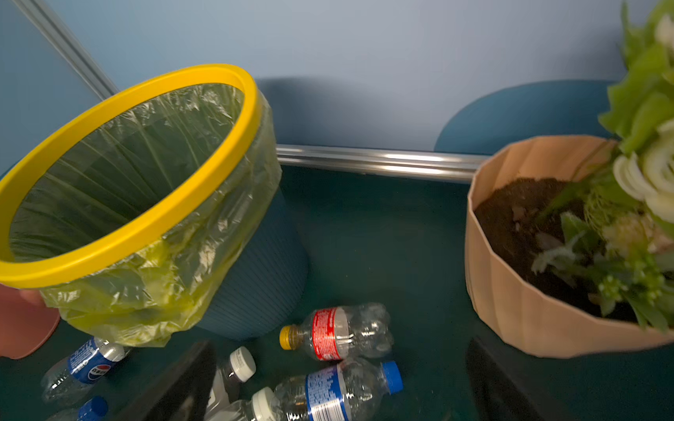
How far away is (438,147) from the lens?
0.473 meters

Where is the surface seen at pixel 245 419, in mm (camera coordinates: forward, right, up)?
(324, -111, -235)

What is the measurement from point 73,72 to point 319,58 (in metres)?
0.588

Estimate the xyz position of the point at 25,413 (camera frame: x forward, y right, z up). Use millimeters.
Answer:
(431, -505, -308)

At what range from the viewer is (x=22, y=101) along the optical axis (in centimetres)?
51.0

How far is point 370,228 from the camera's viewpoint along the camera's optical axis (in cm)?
49.7

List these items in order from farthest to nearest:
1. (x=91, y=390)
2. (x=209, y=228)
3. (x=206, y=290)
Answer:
(x=91, y=390) → (x=206, y=290) → (x=209, y=228)

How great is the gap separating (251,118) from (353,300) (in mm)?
306

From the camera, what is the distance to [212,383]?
98 millimetres

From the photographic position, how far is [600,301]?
0.216m

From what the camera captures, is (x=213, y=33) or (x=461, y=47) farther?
(x=213, y=33)

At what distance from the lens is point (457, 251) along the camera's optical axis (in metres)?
0.435

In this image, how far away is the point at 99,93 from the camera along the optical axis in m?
0.617

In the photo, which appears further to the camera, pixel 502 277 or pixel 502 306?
pixel 502 306

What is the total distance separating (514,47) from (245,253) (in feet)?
1.307

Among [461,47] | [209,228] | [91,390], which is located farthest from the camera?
[91,390]

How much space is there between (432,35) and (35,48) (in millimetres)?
768

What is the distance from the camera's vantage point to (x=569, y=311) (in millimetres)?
201

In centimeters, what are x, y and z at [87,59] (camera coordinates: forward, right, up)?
(57.5, -56.7, 32.1)

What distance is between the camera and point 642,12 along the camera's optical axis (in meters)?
0.270

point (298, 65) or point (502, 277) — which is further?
point (298, 65)

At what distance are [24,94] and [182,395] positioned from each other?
774 millimetres

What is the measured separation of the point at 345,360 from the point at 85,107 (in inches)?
30.24
